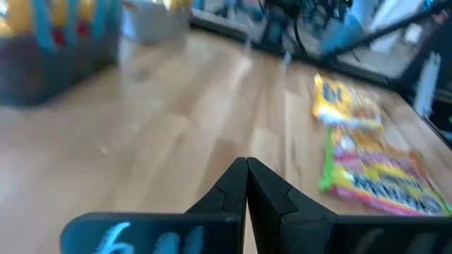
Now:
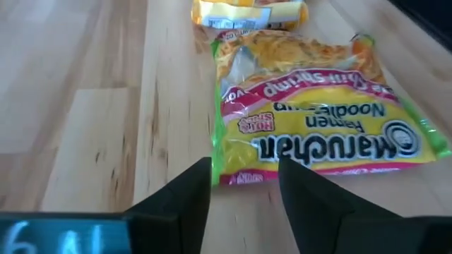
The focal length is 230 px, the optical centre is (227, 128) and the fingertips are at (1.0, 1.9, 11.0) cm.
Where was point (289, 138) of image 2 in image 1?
[369, 181]
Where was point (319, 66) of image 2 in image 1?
[389, 157]
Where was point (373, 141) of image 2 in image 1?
[414, 199]
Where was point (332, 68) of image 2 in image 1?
[396, 160]
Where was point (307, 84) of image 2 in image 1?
[381, 162]
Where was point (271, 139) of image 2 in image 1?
[360, 178]
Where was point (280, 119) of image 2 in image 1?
[365, 171]
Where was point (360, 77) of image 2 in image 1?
[412, 169]
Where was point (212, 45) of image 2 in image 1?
[327, 129]
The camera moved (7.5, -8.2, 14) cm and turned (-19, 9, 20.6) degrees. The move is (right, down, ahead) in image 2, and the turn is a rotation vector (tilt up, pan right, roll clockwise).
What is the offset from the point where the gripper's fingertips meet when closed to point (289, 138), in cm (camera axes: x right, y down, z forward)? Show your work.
Match in image 1: (369, 181)
Lens distortion: small
Without the rotation = (369, 181) rotated by (19, -9, -20.6) degrees = (321, 60)
Disparity in y = 60 - 138 = -78 px
Pixels from centre = 60 - 128 = -68 px
Depth = (focal length * move down - pixels from centre * move ahead) / disparity = (230 * (-8.2) - (-68) * 14) / (-78) = (-1886 - (-952)) / (-78) = -934 / (-78) = 12.0 cm
Right of the camera = (x - centre x) * depth / focal length = (289 - 227) * 12.0 / 230 = 3.2 cm
Down from the camera = (y - centre y) * depth / focal length = (138 - 128) * 12.0 / 230 = 0.5 cm
From the fingertips = (right, down, depth) - fingertips = (3.2, 0.5, 12.0) - (1.0, 1.9, 11.0) = (2.2, -1.4, 1.0) cm
If I closed now, would that point be between the fingertips? maybe
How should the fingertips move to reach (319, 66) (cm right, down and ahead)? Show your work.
Match in image 1: (389, 157)
Lens distortion: small, but the parallax is too slight for a reliable depth
Depth by eye: about 14.7 cm
Right of the camera = (x - centre x) * depth / focal length = (319 - 227) * 14.7 / 230 = 5.9 cm
Down from the camera = (y - centre y) * depth / focal length = (66 - 128) * 14.7 / 230 = -4.0 cm
From the fingertips = (right, down, depth) - fingertips = (5.9, -4.0, 14.7) - (1.0, 1.9, 11.0) = (4.9, -5.9, 3.7) cm
If I closed now, would that point be between the fingertips? no
